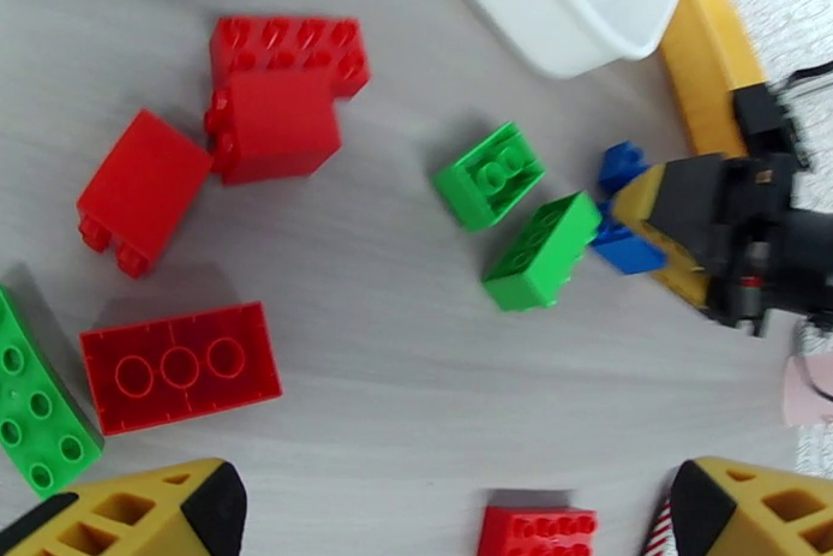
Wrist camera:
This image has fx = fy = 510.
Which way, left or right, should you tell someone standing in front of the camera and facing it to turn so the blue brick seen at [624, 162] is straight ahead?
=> Left.
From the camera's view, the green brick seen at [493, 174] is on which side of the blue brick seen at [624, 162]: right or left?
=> Left.
